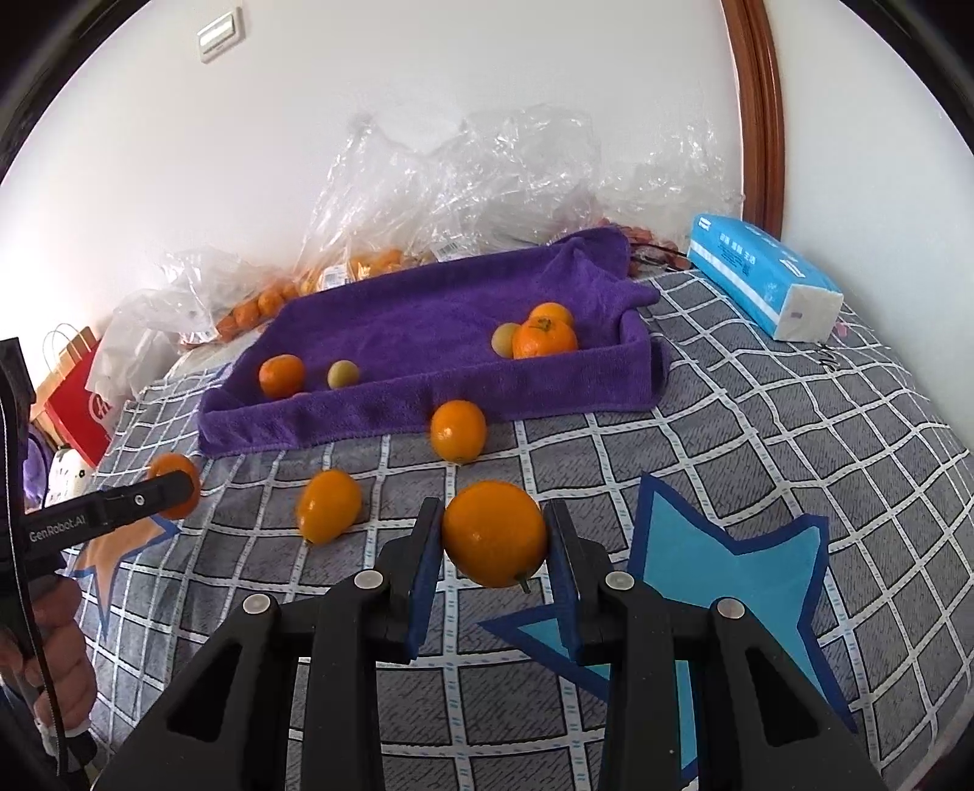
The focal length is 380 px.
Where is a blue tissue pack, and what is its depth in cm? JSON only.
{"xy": [779, 289], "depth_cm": 21.6}
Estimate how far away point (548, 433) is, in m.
0.214
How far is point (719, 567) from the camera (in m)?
0.134
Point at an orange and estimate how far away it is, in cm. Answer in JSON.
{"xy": [495, 536], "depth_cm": 9.6}
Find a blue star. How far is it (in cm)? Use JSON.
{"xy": [685, 556], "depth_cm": 14.3}
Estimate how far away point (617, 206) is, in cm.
40.3
